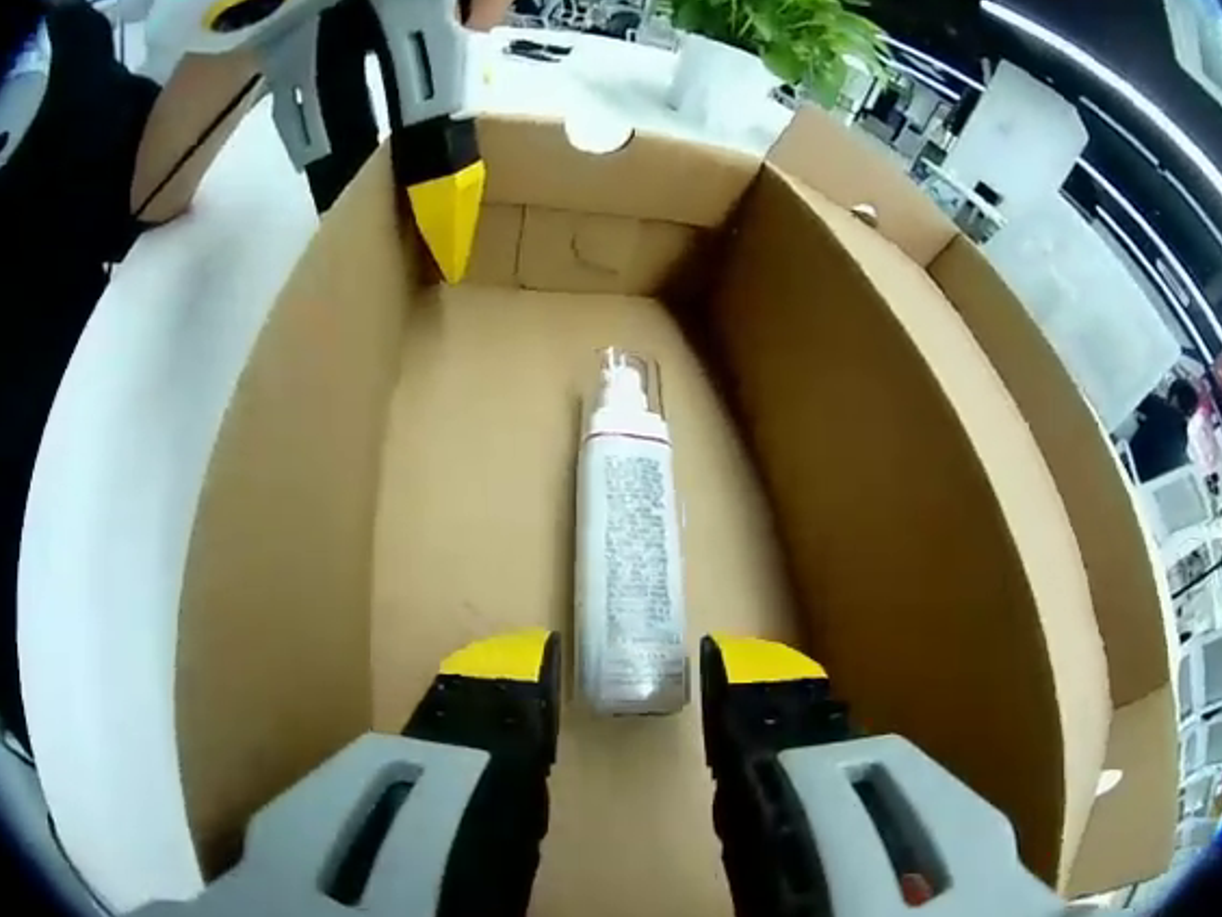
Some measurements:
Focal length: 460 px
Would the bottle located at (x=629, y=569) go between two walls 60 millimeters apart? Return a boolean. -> true
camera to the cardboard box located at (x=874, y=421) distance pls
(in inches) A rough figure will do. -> 5 inches from the camera.
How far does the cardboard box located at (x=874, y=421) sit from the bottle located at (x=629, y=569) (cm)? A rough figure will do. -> Looks like 9 centimeters.
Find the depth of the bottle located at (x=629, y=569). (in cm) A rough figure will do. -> Close to 12 centimeters.
